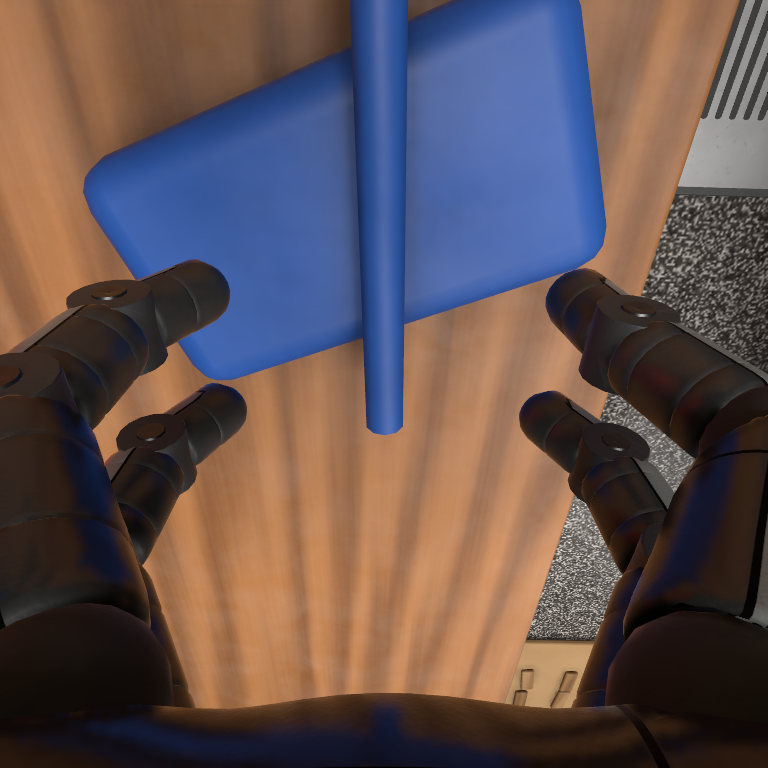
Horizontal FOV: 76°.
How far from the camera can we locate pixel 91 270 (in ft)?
0.911

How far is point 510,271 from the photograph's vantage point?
0.225 meters

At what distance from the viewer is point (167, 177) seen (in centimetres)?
20.4

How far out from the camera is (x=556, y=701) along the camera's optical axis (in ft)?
7.240

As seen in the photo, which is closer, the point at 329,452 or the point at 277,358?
the point at 277,358

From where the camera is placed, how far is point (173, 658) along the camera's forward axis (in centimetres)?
8.1

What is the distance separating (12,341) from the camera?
0.303 m

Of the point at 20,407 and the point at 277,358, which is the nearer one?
the point at 20,407

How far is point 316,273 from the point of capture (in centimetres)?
22.6

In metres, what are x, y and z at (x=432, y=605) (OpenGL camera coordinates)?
(0.044, -0.203, -0.451)

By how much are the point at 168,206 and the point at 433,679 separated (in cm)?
52.1

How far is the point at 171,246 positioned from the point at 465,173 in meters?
0.131

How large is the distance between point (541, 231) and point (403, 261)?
62 millimetres

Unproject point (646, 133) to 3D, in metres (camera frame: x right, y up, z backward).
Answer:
(0.127, 0.121, -0.238)

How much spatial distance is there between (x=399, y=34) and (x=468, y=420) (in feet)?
0.747

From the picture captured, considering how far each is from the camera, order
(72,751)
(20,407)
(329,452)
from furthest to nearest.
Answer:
(329,452) → (20,407) → (72,751)

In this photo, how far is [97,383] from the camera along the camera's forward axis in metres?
0.084

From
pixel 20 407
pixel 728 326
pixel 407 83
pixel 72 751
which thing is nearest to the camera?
pixel 72 751

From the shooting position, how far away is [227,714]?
3.8 centimetres

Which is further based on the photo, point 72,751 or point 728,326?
point 728,326

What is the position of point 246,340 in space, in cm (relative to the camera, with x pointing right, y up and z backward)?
(-6.8, 2.2, -24.5)

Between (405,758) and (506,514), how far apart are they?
1.231 ft

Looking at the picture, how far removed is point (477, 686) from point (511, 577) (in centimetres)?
19.0
